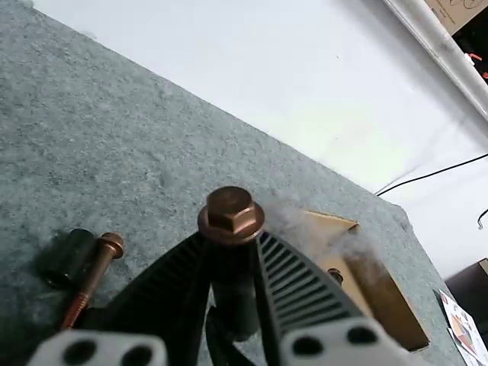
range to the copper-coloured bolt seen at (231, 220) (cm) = 10.6
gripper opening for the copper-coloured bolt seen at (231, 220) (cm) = 2.2
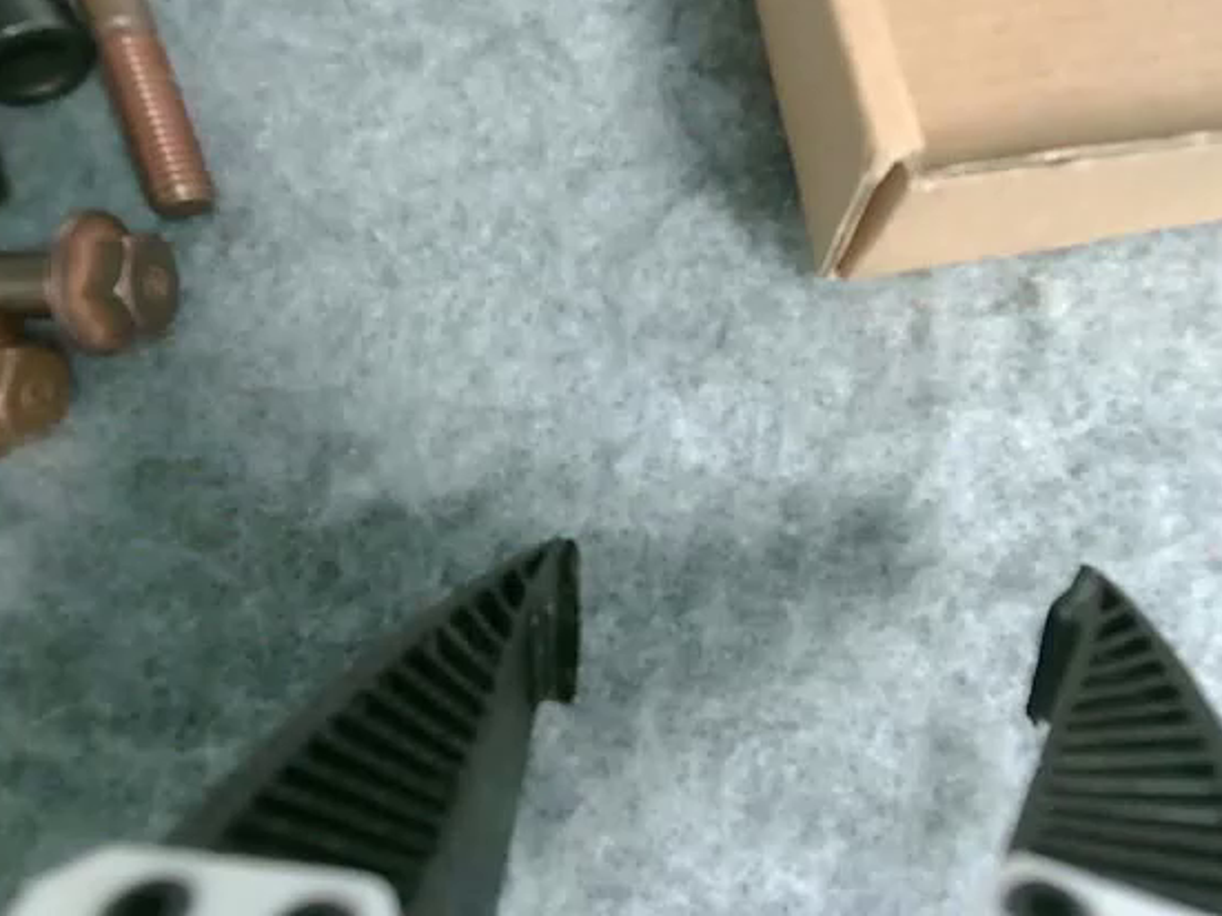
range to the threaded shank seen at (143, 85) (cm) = 15.0
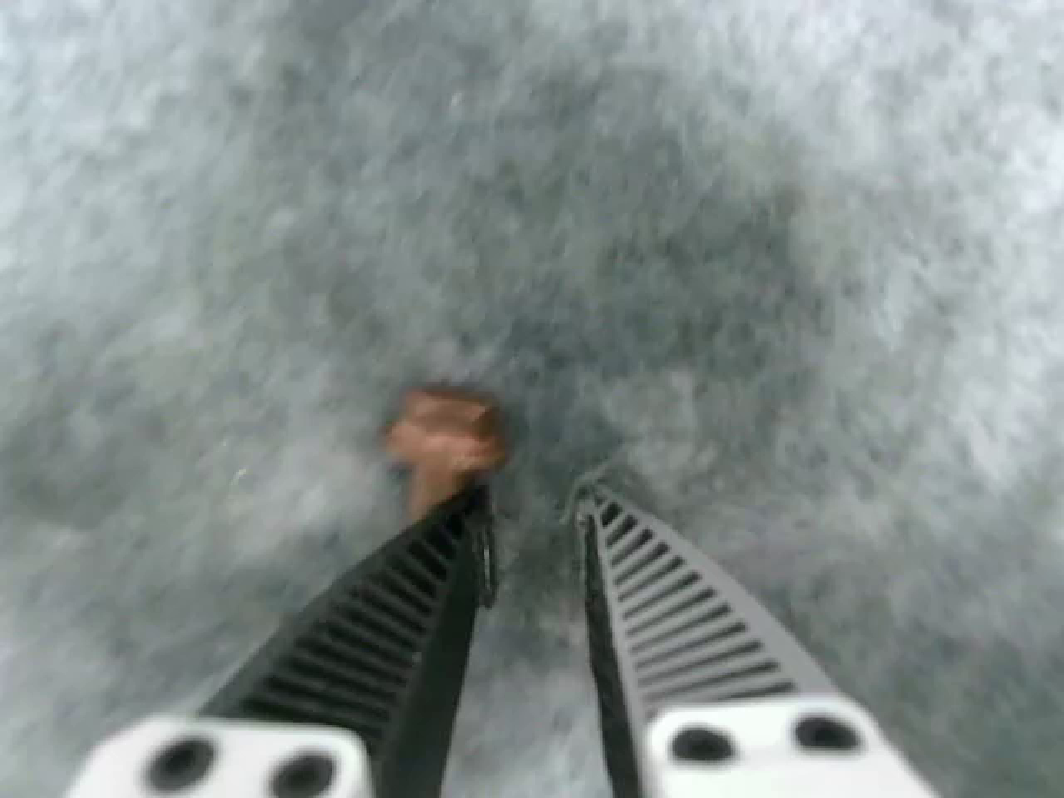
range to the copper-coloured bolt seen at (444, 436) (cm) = 11.0
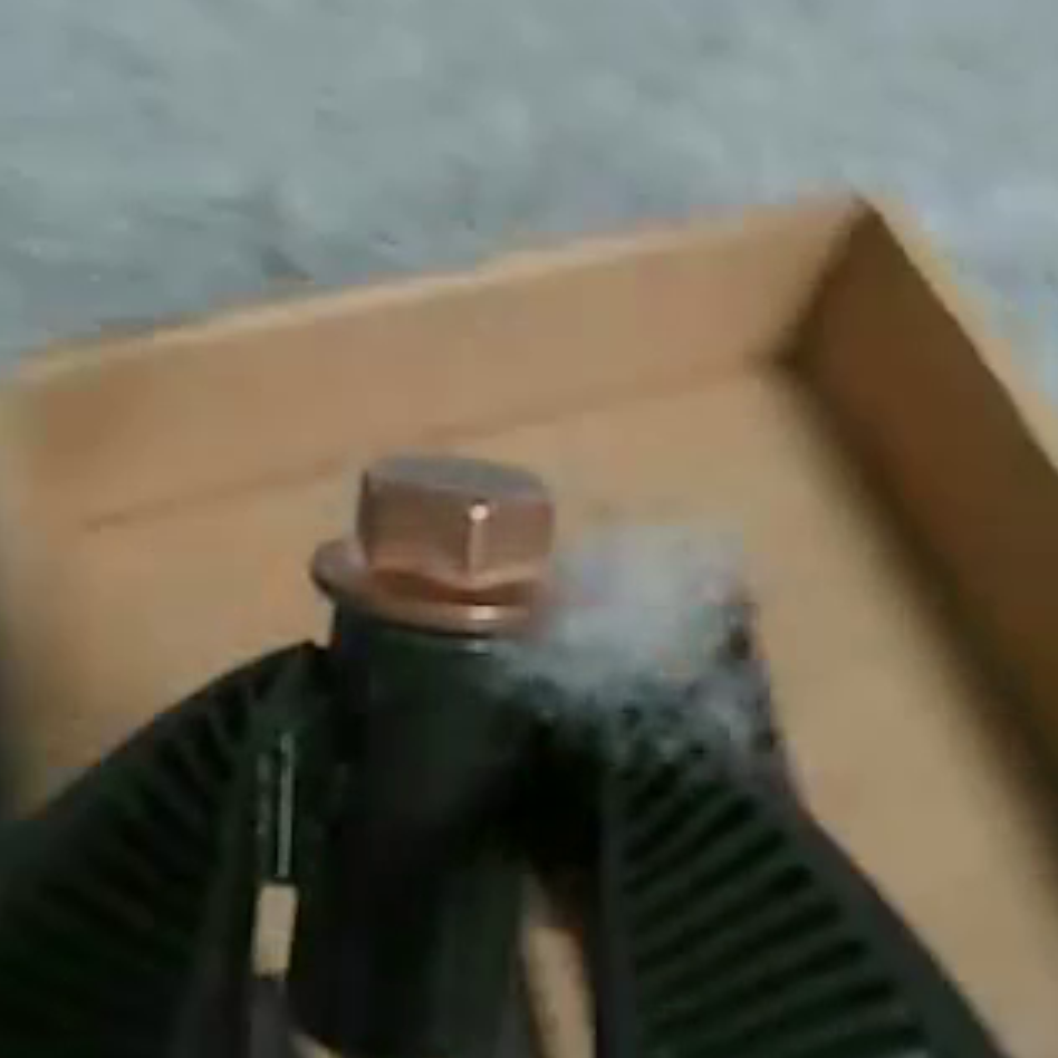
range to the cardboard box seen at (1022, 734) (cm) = 23.8
